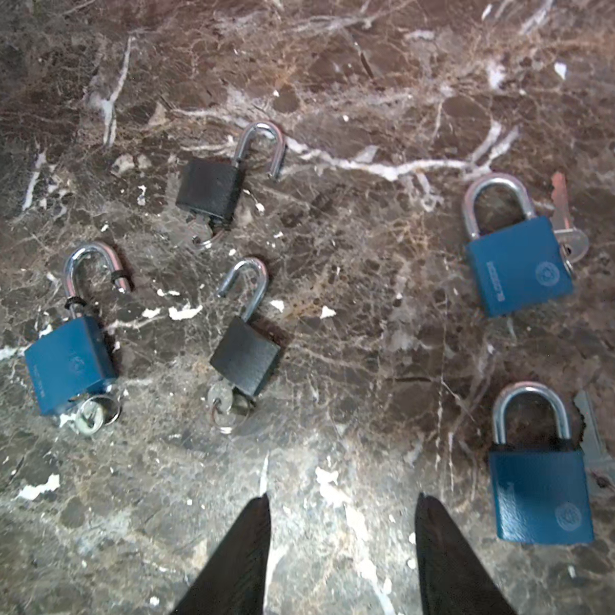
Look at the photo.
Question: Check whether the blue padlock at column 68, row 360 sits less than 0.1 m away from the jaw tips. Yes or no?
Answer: No

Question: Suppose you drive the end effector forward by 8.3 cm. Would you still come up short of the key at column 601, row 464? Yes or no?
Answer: No

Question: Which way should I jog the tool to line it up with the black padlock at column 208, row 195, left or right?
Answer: Left!

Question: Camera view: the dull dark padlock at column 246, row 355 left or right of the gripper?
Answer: It's left for the dull dark padlock at column 246, row 355.

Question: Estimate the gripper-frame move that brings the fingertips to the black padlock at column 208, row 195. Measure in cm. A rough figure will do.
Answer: Shift 7 cm left, 6 cm up and 14 cm forward.

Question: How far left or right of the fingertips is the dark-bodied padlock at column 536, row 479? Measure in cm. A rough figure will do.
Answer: Close to 8 cm right.

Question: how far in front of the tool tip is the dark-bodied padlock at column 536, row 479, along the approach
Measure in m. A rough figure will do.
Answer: Something like 0.04 m.

